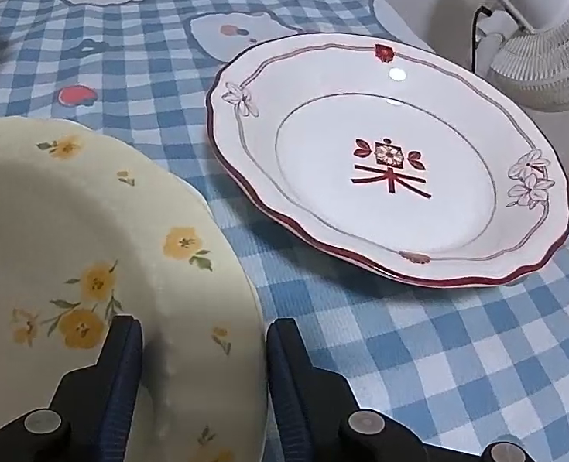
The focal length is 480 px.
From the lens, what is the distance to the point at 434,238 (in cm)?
20.3

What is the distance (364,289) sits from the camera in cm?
18.5

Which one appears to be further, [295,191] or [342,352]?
[295,191]

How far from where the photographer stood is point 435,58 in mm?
263

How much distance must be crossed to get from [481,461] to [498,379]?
105mm

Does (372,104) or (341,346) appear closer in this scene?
(341,346)

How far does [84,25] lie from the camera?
30.0cm

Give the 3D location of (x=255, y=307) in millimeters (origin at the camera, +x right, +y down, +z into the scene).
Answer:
(-7, 20, 125)

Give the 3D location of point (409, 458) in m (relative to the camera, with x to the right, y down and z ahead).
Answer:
(0.022, 0.038, 0.072)

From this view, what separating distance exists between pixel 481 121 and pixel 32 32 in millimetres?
305

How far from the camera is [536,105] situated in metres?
0.597

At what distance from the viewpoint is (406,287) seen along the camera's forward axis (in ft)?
0.618

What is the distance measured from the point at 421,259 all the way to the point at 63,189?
0.123 m

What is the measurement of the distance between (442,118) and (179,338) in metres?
0.206

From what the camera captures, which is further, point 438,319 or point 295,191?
point 295,191

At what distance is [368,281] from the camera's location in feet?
0.616

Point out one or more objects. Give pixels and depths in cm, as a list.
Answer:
- white fan (556, 21): 53.3 cm

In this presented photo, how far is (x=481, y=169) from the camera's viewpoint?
236 mm
